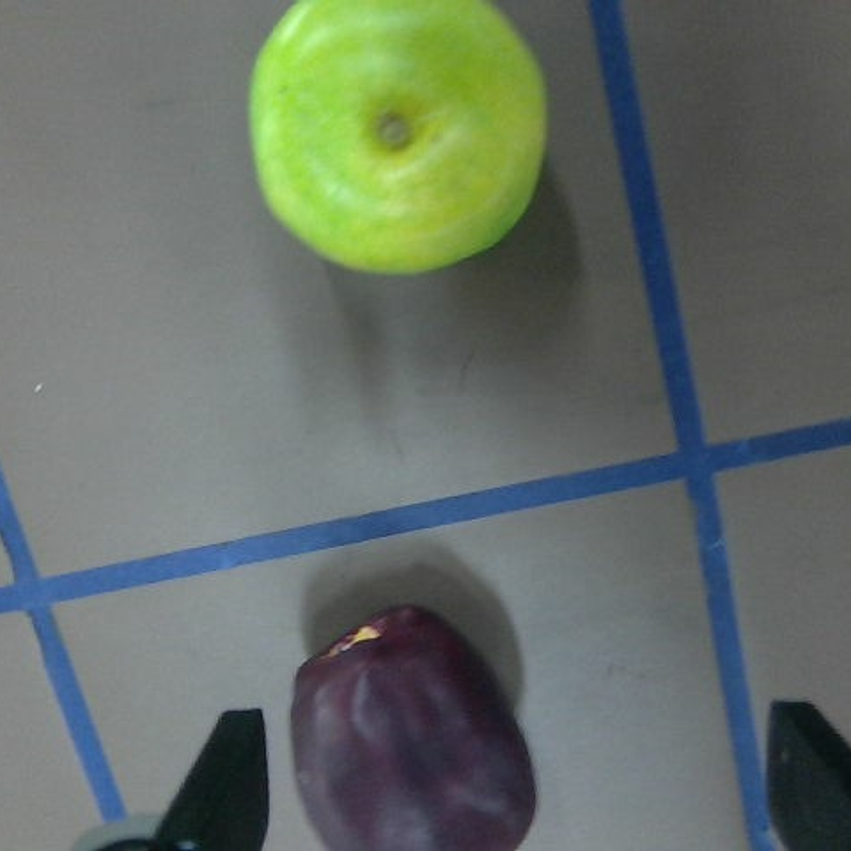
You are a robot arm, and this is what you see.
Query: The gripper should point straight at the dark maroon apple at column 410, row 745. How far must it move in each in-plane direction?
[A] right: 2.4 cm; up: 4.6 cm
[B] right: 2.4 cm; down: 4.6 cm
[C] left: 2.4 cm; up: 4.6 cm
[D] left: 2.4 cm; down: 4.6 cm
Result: [D]
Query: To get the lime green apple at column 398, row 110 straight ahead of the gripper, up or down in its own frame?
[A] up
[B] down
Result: [A]
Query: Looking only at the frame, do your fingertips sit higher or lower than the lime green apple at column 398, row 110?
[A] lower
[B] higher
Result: [A]
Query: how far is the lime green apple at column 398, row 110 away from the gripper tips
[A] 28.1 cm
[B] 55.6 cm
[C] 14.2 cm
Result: [C]
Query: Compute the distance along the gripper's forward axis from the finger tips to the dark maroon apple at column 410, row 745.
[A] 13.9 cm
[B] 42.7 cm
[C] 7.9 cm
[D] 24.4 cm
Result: [C]
